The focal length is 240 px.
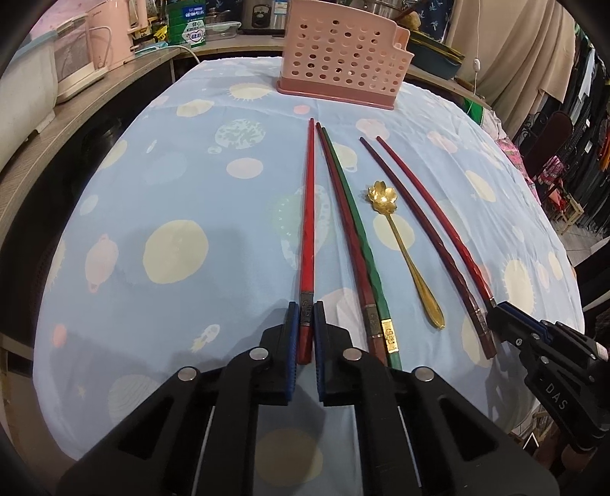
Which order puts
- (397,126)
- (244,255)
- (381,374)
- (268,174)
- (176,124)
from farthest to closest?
(397,126) → (176,124) → (268,174) → (244,255) → (381,374)

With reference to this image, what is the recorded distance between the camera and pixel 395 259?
154 millimetres

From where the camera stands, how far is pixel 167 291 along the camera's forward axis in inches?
4.69

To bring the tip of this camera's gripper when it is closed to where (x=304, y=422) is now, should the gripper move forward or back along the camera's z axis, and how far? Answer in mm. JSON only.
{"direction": "back", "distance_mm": 37}

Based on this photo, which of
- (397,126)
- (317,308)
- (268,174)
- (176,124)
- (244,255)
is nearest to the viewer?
(317,308)

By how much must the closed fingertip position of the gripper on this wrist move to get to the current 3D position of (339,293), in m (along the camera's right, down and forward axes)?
(0.020, -0.008, 0.004)

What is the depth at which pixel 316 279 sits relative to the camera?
13.8cm

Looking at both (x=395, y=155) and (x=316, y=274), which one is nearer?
(x=316, y=274)

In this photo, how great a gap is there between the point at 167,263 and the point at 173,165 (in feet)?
0.321

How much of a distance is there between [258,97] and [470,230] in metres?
0.290

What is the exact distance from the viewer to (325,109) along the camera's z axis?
256 mm

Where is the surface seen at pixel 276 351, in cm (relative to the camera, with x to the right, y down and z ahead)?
(-1.0, 3.8, 7.9)

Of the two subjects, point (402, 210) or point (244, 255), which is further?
point (402, 210)

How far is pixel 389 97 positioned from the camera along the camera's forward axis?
29.3 cm

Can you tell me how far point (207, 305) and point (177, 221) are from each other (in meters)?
0.066

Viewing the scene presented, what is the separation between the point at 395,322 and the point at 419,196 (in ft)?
0.402

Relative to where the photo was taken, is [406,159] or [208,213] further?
[406,159]

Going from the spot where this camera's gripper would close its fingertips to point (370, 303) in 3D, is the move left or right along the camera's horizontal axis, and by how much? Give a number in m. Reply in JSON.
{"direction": "right", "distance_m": 0.038}

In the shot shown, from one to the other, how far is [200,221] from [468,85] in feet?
3.664

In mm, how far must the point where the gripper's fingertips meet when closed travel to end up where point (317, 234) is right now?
51

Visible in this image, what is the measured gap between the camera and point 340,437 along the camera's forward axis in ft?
0.296

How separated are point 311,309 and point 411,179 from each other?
16.0 centimetres

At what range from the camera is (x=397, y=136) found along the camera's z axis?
247 millimetres

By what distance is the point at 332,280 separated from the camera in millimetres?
139

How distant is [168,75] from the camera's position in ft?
1.478

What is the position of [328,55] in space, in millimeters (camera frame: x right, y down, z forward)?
(29, -250, 230)

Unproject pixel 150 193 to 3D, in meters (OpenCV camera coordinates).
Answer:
(-0.124, -0.043, 0.154)
